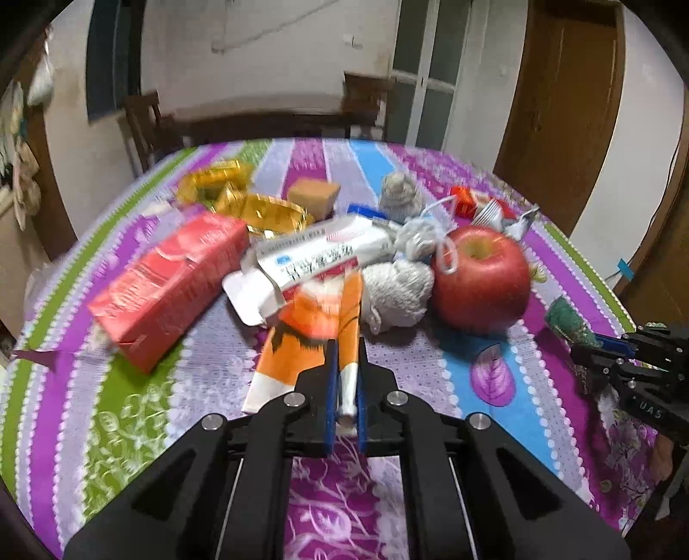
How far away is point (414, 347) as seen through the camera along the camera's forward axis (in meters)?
0.169

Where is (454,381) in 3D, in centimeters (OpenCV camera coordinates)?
(6.8, 6.1, 15.1)

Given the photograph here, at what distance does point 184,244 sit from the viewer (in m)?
0.167

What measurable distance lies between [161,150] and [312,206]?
196.8cm

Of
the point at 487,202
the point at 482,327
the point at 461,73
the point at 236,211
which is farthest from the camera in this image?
the point at 461,73

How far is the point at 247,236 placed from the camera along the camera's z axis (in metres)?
0.194

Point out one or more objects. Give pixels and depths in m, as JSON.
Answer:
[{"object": "white medicine box", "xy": [314, 254], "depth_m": 0.184}, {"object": "red carton", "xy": [172, 284], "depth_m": 0.138}, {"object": "tan block", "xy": [314, 196], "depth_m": 0.251}, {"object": "red apple", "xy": [482, 280], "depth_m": 0.140}]

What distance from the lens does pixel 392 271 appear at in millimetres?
161

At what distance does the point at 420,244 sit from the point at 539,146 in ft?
7.159

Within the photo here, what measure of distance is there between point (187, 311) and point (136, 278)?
0.147 feet

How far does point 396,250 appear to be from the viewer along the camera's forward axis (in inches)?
6.71

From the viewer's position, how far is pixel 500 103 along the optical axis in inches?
58.74

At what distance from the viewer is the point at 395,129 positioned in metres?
2.081

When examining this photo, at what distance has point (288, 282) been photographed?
0.168 m

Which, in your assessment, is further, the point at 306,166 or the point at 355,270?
the point at 306,166

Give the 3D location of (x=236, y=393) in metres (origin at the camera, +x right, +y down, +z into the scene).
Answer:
(-0.063, 0.062, 0.134)

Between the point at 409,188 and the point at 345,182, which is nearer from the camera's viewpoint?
the point at 409,188

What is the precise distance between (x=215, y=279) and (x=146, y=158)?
1811 millimetres
